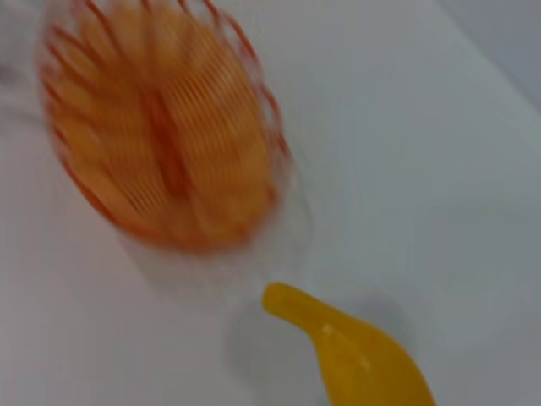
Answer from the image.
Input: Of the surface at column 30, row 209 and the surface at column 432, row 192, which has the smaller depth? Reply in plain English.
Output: That's the surface at column 30, row 209.
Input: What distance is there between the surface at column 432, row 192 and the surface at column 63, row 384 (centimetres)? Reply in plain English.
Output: Looks like 25.0 centimeters.
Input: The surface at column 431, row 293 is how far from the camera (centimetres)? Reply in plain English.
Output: Close to 31.2 centimeters.
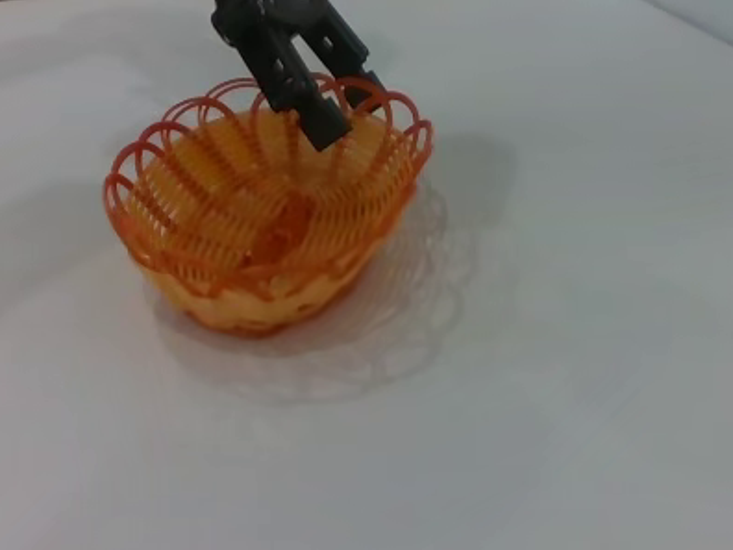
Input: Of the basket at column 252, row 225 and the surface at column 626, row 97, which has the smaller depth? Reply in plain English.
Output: That's the basket at column 252, row 225.
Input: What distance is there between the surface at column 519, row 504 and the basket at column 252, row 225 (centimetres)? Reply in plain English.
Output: Looks like 18.0 centimeters.
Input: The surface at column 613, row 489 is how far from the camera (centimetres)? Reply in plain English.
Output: Close to 36.8 centimeters.
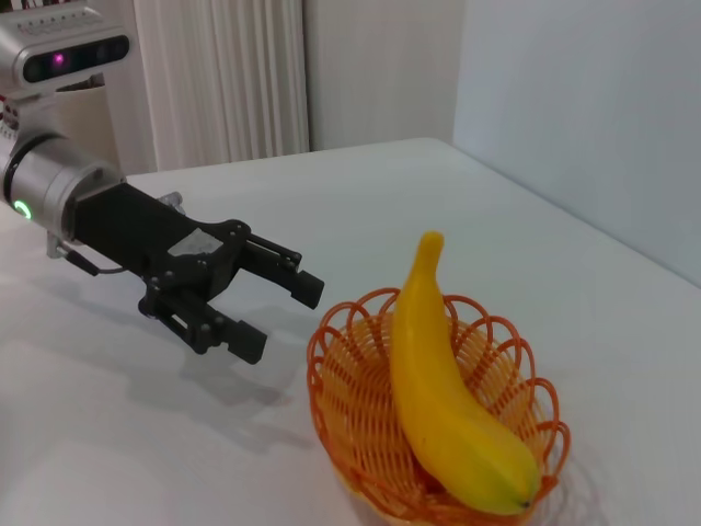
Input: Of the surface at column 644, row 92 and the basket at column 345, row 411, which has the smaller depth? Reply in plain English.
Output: That's the basket at column 345, row 411.
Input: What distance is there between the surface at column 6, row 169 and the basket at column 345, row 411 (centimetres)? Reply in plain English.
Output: Looks like 25.0 centimeters.
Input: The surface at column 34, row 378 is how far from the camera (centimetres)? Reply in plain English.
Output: Close to 42.8 centimeters.
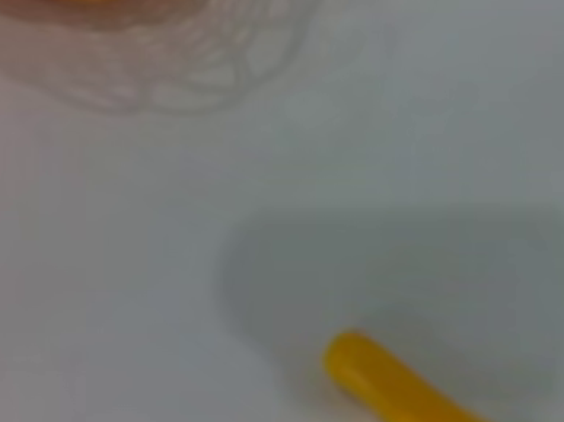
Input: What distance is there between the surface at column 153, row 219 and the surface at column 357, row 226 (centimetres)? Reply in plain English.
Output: Looks like 5.5 centimeters.
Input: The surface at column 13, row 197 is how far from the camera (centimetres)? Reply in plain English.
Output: Close to 22.8 centimeters.
